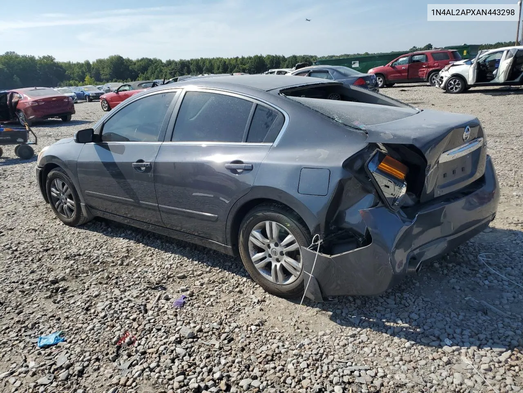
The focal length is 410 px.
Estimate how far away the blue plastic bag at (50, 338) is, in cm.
294.3
